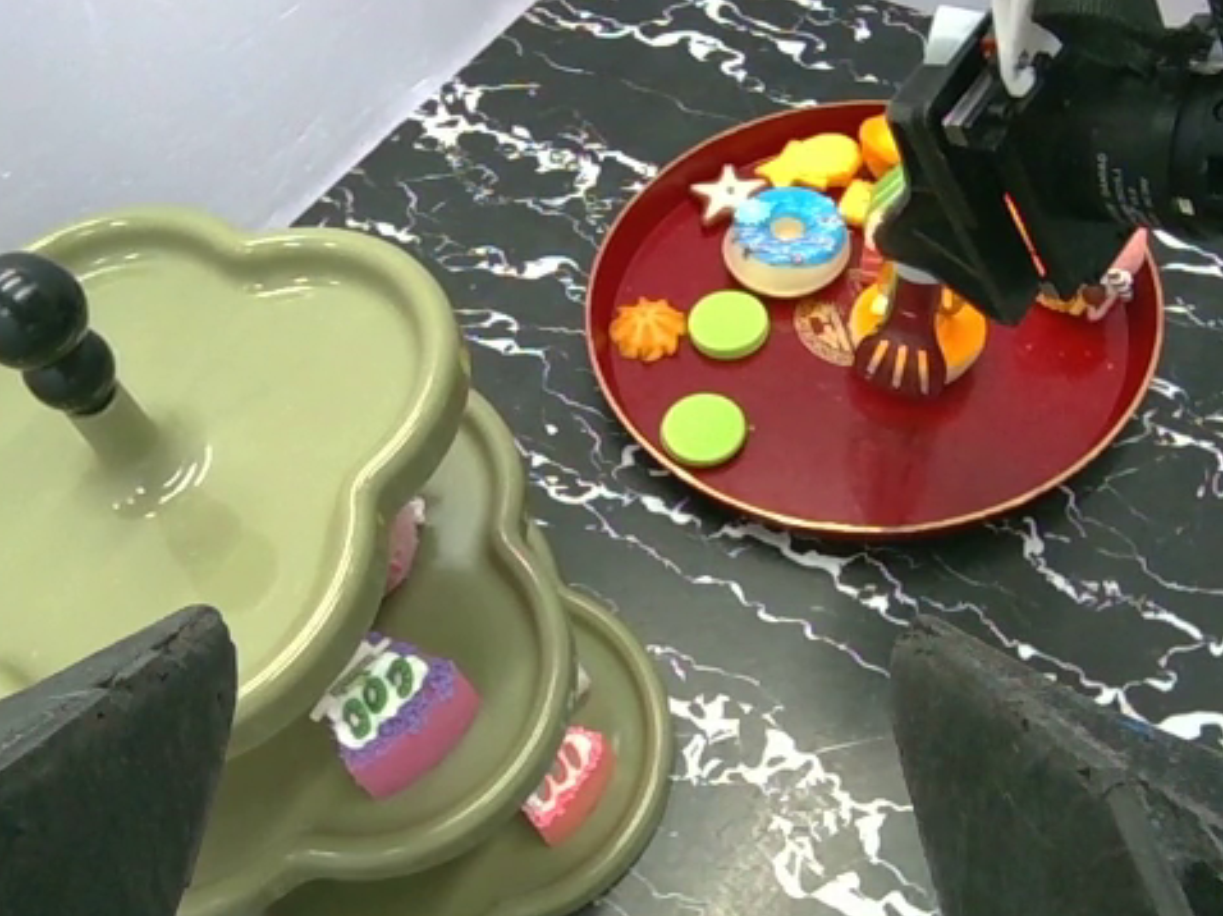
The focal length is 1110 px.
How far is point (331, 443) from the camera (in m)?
0.319
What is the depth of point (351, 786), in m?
0.371
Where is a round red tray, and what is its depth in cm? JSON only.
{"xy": [863, 461], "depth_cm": 56.7}
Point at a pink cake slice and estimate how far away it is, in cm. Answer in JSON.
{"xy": [395, 707], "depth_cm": 36.0}
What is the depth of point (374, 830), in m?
0.370
